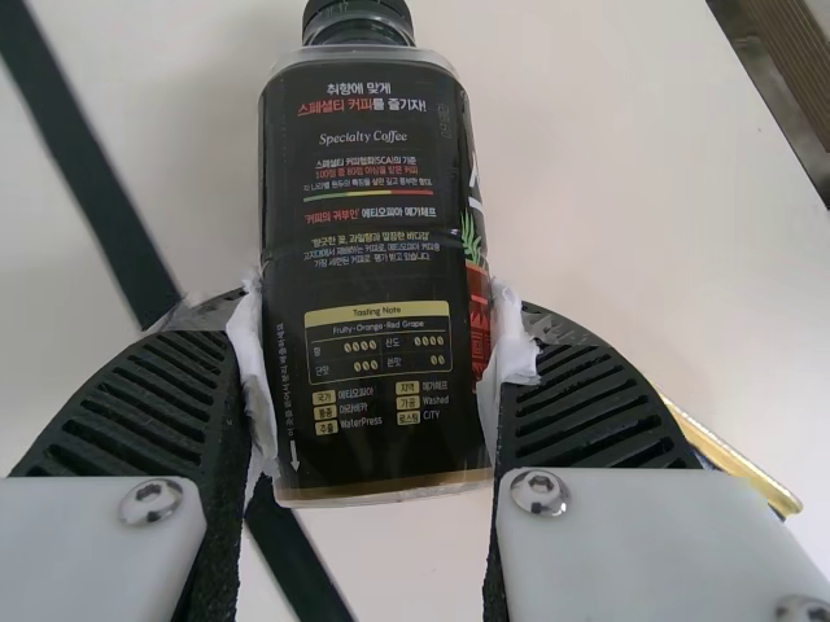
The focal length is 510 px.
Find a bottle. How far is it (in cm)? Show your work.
Pixel: (376, 281)
Edges: (262, 254), (485, 250)
Size in the image = √((485 - 262)² + (254 - 250)²) = 223 px
Actual size ≈ 5.0 cm
Depth = focal length · actual size / size in the image = 510 · 5.0 / 223 = 11.4 cm
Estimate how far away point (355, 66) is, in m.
0.114
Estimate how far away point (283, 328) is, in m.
0.107
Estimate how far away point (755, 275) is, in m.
0.241
